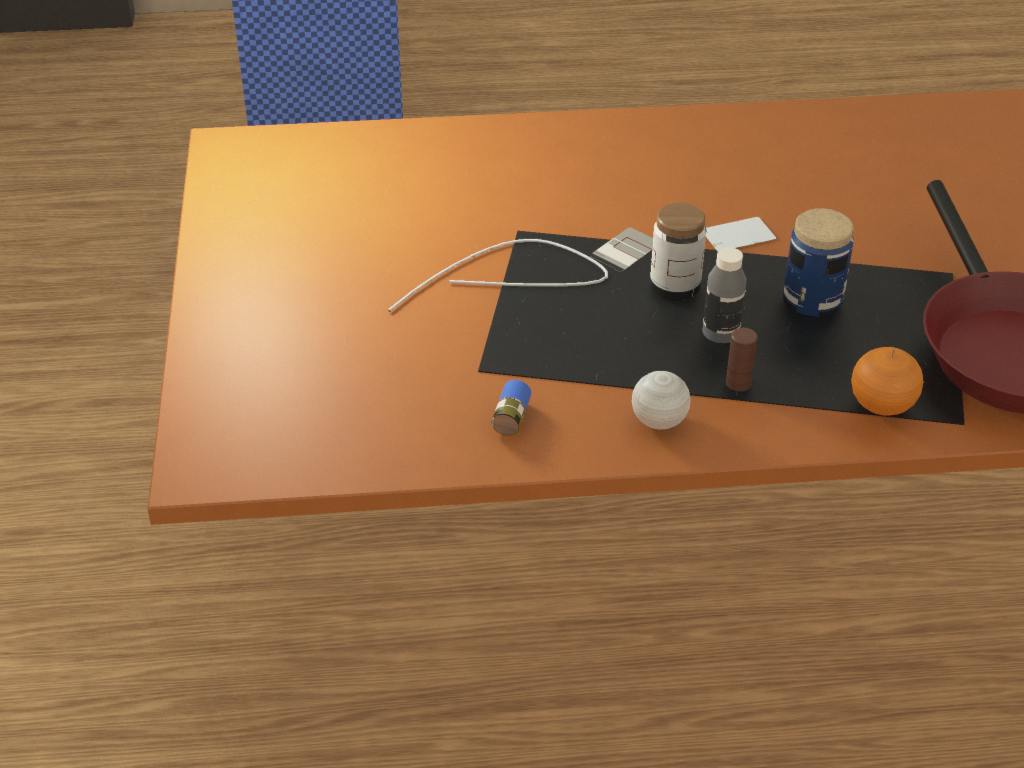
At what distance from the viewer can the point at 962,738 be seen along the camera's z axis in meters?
2.522

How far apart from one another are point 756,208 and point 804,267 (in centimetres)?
25.1

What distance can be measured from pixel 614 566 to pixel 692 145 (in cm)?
87.0

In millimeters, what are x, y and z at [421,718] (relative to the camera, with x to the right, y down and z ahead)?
(-147, 545, 2550)

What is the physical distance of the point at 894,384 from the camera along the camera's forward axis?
1.762 m

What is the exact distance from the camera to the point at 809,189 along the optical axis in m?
2.167

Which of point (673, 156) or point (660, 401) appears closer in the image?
point (660, 401)

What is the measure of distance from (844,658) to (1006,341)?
0.900 metres

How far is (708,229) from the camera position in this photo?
2090 millimetres

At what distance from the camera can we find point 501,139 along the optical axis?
2263mm

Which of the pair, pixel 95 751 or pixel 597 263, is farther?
pixel 95 751

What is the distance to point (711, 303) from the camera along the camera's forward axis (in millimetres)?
1881

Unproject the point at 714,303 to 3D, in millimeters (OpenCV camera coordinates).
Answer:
(243, -97, 1877)

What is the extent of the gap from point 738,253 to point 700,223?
0.255 ft

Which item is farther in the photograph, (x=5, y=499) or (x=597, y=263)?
(x=5, y=499)

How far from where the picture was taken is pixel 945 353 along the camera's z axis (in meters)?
1.890

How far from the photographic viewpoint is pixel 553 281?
2.004 meters
